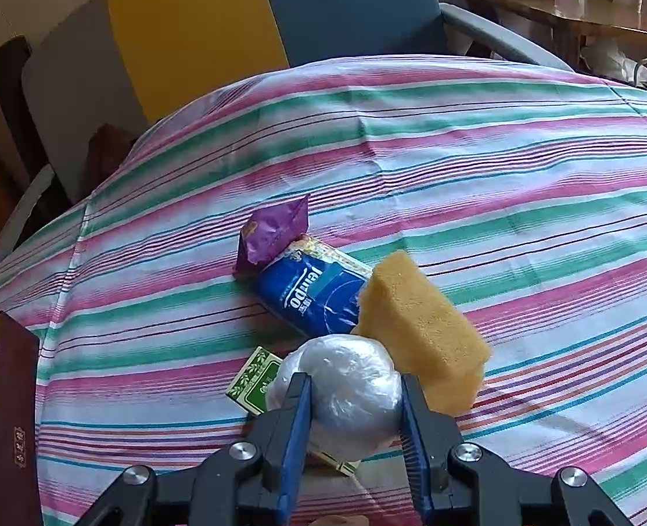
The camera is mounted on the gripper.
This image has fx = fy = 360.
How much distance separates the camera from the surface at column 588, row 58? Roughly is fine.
About 23 in from the camera.
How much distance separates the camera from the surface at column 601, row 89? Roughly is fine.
About 12 in from the camera.
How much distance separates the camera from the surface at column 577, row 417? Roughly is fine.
About 5 in from the camera.
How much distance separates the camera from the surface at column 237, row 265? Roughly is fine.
About 10 in from the camera.
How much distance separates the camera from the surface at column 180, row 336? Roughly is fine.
About 9 in from the camera.
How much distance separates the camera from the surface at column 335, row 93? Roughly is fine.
About 13 in from the camera.
